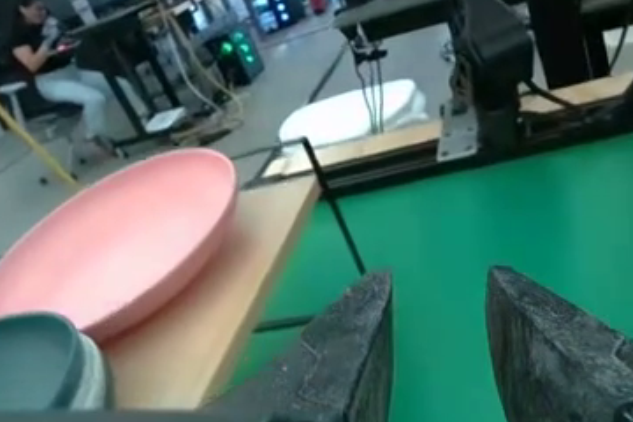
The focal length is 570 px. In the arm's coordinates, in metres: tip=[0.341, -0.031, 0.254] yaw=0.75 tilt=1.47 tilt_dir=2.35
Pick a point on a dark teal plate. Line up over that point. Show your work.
Dark teal plate: at (7, 364)
Where the gripper would land: below the image
Error right in the image ≈ -0.235 m
Error up in the image ≈ 0.130 m
Image right, in the arm's axes = (cos(yaw), sin(yaw)) = (cos(0.75), sin(0.75)) = (0.732, 0.682)
Image up, in the arm's axes = (-sin(yaw), cos(yaw)) = (-0.682, 0.732)
Move = error right × image right + error up × image up = -0.235 × (0.732, 0.682) + 0.130 × (-0.682, 0.732) = (-0.261, -0.065) m
Target = tip + move = (0.341, -0.031) + (-0.261, -0.065) = (0.080, -0.096) m
Length of the move = √((-0.261)² + (-0.065)²) = 0.269 m
Lined up before moving (within 0.02 m)? 0.269 ≥ 0.02, so no
